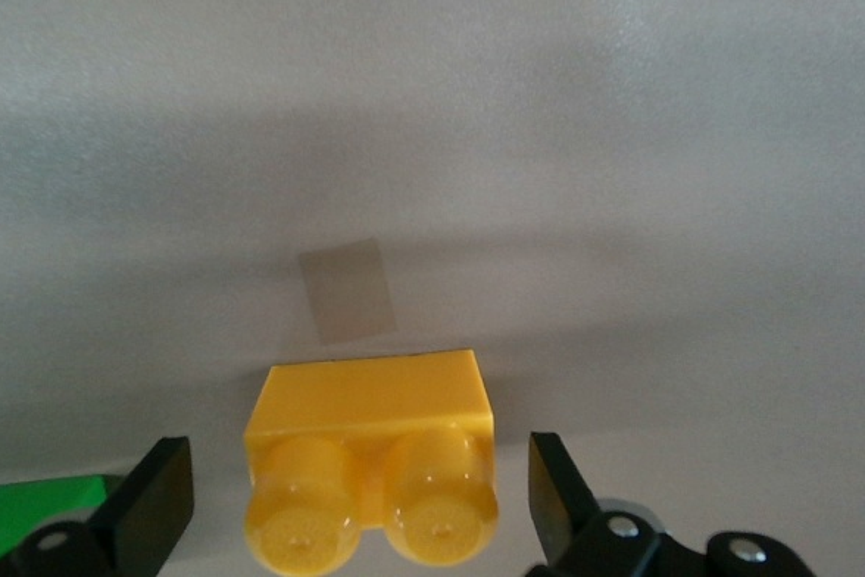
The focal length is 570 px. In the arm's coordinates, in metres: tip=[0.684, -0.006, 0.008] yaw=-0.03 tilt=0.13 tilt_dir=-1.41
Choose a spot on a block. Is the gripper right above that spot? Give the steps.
Block: at (368, 461)
Where the gripper would land: (363, 445)
Gap right in the image ~ 0.003 m
Gap up in the image ~ 0.004 m
Image right, in the arm's axes = (cos(yaw), sin(yaw)) = (cos(-0.03), sin(-0.03)) = (1.000, -0.030)
Image up, in the arm's axes = (-sin(yaw), cos(yaw)) = (0.030, 1.000)
Move = gap right * image right + gap up * image up = 0.003 * (1.000, -0.030) + 0.004 * (0.030, 1.000) = (0.003, 0.004) m
New position = tip + move = (0.684, -0.006) + (0.003, 0.004) = (0.687, -0.002) m
Length of the move = sqrt(0.003**2 + 0.004**2) = 0.005 m
Lined up (within 0.02 m)? 0.005 < 0.02, so yes
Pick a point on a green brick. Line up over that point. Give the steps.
Green brick: at (12, 518)
Where the gripper would land: (363, 445)
Gap right in the image ~ -0.108 m
Gap up in the image ~ -0.026 m
Image right, in the arm's axes = (cos(yaw), sin(yaw)) = (cos(-0.03), sin(-0.03)) = (1.000, -0.030)
Image up, in the arm's axes = (-sin(yaw), cos(yaw)) = (0.030, 1.000)
Move = gap right * image right + gap up * image up = -0.108 * (1.000, -0.030) + (-0.026) * (0.030, 1.000) = (-0.109, -0.023) m
New position = tip + move = (0.684, -0.006) + (-0.109, -0.023) = (0.575, -0.029) m
Length of the move = sqrt((-0.109)**2 + (-0.023)**2) = 0.111 m
Lined up already (within 0.02 m)? 0.111 >= 0.02, so no
